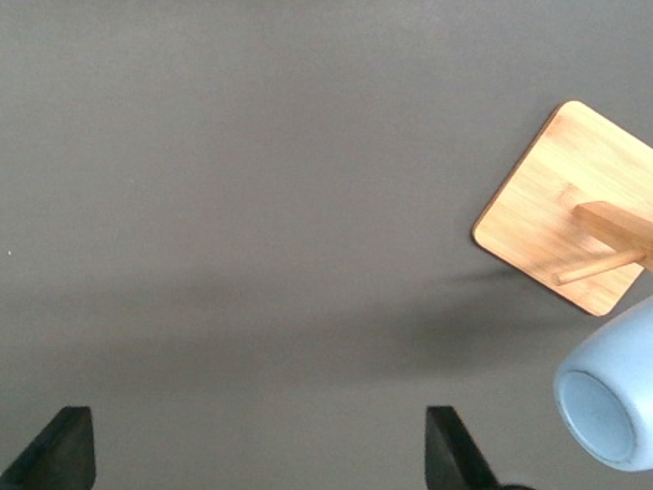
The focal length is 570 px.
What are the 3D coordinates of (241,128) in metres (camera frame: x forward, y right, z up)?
(0.552, -0.084, 0.115)

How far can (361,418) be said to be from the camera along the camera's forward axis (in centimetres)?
62.9

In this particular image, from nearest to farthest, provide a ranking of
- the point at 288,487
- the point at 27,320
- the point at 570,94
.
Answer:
the point at 570,94 → the point at 27,320 → the point at 288,487

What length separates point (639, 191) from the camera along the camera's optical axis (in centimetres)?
55.1

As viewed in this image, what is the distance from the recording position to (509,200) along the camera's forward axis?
1.816 feet

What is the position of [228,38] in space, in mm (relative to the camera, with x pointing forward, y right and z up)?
(531, -94, 197)

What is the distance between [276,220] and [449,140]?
18.7 centimetres

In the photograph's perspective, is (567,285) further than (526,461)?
No

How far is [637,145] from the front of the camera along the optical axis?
54.1 cm

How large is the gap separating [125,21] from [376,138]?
26.8 cm

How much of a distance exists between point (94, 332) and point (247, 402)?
0.184m

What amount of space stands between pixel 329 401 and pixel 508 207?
0.276 m

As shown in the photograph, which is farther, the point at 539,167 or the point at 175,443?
the point at 175,443

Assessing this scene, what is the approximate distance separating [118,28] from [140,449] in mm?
459

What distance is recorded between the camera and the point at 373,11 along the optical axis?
0.525m

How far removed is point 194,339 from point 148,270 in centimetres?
8.9

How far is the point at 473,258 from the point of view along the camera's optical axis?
58.1 centimetres

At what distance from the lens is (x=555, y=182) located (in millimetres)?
551

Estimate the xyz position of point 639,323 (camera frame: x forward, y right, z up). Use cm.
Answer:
(27.2, 14.4, -3.6)

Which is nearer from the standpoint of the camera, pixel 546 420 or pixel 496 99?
pixel 496 99

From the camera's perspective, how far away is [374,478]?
646 mm

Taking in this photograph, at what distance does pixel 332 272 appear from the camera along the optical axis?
58.7 centimetres

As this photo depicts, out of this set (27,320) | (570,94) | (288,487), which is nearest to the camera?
(570,94)
